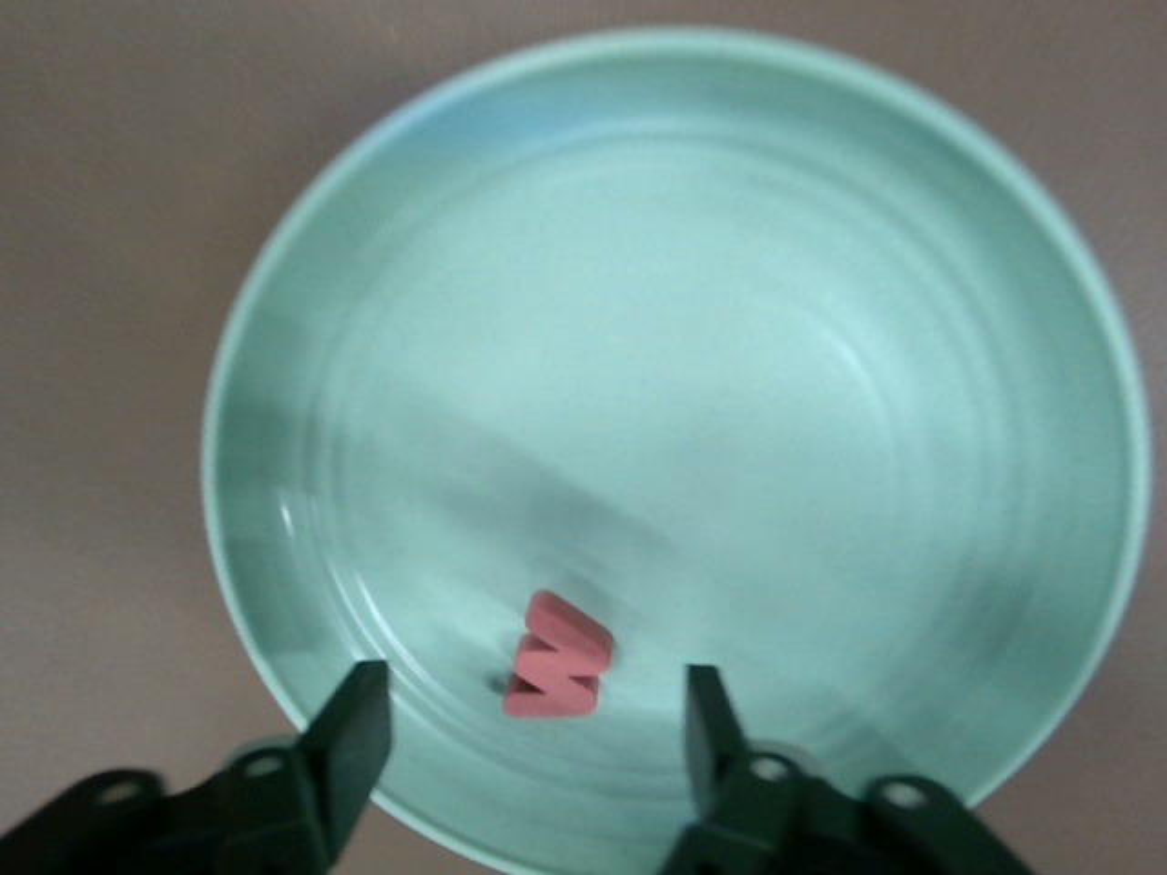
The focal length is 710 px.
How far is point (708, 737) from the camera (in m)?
0.124
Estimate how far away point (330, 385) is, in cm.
16.4
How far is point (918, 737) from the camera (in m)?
0.176
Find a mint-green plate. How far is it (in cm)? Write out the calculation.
Position in the image: (686, 332)
Opposite edges: (212, 542), (1128, 342)
Size in the image = √((1128 - 212)² + (542 - 342)²) = 938 px
Real size ≈ 19.2 cm
Depth = focal length × real size / size in the image = 710 × 19.2 / 938 = 14.5 cm
